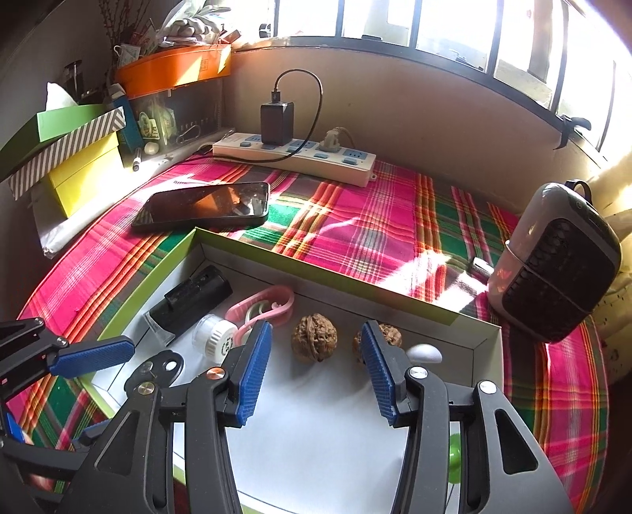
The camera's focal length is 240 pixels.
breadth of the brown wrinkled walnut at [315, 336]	2.6 cm.
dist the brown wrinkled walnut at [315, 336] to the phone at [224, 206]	17.3 cm.
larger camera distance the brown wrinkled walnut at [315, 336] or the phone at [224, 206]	The phone.
